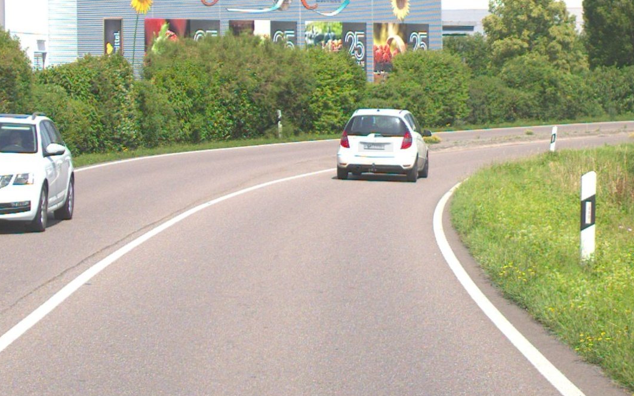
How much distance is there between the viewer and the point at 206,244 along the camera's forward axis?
23679 mm

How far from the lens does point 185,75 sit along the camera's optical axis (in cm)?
6199

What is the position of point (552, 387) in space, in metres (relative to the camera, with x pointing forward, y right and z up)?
(11.70, 1.34, -1.07)

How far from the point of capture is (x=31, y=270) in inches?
763

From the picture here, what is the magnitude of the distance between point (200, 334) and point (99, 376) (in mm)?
2603

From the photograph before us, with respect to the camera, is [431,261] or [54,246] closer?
[431,261]

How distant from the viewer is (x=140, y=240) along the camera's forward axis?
24169 mm

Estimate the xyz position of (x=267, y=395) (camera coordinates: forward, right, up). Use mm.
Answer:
(11328, -275, -1084)

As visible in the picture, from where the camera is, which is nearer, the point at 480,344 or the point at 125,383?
the point at 125,383

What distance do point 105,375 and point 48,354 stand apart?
1.09 m

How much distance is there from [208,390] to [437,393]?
1.29 meters

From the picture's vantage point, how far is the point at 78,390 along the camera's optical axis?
1144cm

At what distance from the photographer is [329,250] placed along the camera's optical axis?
23.0m

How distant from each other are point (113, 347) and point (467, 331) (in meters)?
2.72

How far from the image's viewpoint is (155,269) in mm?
19805

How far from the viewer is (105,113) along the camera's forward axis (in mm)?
52580

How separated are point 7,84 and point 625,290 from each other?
94.2ft

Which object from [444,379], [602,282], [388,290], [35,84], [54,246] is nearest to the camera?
[444,379]

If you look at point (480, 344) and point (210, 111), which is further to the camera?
point (210, 111)

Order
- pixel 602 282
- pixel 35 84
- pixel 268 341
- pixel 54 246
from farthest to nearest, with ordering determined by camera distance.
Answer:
pixel 35 84
pixel 54 246
pixel 602 282
pixel 268 341

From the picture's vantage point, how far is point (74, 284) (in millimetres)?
18046

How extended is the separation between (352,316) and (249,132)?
5029cm

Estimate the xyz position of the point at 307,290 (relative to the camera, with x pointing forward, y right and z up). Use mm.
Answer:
(18030, -88, -804)
